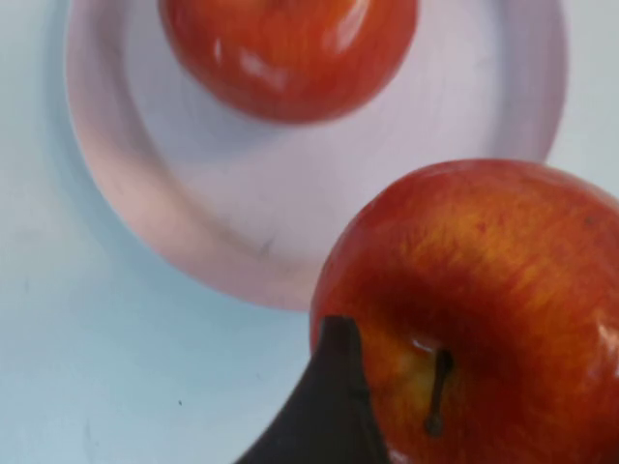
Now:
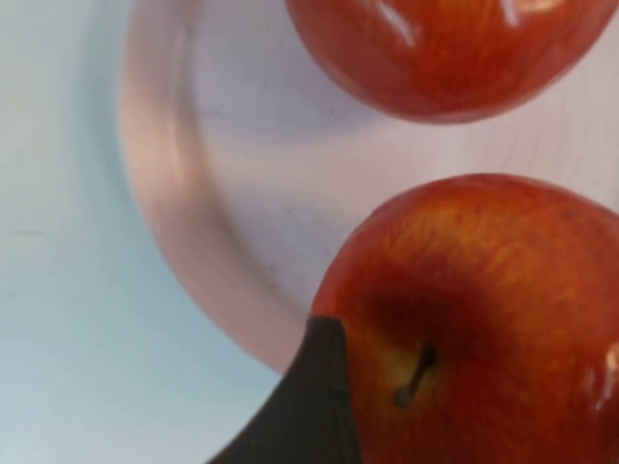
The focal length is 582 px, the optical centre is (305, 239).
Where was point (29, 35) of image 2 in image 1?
out of view
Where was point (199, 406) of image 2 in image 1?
[199, 348]
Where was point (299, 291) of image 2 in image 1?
[253, 235]
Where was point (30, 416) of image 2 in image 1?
[70, 385]
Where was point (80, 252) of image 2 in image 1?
[76, 243]
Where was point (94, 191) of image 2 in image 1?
[74, 191]
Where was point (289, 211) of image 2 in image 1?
[229, 170]
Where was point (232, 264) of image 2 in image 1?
[195, 225]
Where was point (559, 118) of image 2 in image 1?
[422, 40]
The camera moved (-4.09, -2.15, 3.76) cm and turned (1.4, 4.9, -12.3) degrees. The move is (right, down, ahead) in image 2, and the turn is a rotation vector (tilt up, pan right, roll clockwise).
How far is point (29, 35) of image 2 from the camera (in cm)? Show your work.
Same point in image 1: out of view, so can't triangulate
Depth ~ 20.7 cm
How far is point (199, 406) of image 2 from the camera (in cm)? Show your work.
Same point in image 1: (199, 348)
Lens distortion: small
Corrected for the turn = (199, 348) rotated by (-1.4, -4.9, 12.3) degrees = (123, 334)
Shift in x = 123 - 199 = -76 px
Pixels from centre = 123 - 305 = -182 px
Depth = (focal length * move right - pixels from centre * move ahead) / shift = (582 * (-4.09) - (-182) * 3.76) / (-76) = (-2380.38 - (-684.32)) / (-76) = -1696.06 / (-76) = 22.3 cm
